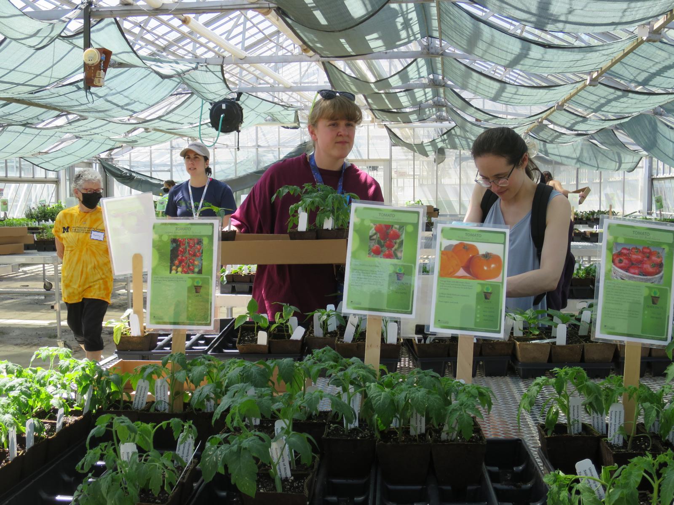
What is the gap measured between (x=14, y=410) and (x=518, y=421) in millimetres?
1109

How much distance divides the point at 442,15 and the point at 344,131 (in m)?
3.67

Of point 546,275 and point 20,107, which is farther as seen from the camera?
point 20,107

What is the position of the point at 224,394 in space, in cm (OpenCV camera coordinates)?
(-26, 33, 133)

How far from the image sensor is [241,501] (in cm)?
109

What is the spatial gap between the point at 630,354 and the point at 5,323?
7365 millimetres

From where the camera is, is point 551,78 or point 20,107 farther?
point 551,78

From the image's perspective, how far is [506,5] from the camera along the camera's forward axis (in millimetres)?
3938

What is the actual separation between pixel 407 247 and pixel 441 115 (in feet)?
44.7

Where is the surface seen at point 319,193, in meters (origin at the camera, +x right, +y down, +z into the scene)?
(-0.06, -0.21, 2.04)

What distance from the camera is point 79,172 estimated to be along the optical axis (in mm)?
4238

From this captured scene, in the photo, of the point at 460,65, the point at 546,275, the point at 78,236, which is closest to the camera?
the point at 546,275

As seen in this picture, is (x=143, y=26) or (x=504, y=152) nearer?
(x=504, y=152)

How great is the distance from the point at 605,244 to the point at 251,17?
12036mm

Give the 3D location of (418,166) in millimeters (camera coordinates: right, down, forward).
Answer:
(2495, -2624, 17766)

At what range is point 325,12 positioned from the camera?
154 inches

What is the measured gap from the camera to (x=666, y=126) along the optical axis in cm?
821

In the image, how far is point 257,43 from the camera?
13.8 m

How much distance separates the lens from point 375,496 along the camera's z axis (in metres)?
1.12

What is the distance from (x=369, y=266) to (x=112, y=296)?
8732 millimetres

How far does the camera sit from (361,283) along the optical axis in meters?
1.37

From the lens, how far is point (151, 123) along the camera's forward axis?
10.4 meters

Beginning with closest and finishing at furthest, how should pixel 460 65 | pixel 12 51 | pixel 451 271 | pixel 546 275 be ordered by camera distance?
1. pixel 451 271
2. pixel 546 275
3. pixel 12 51
4. pixel 460 65
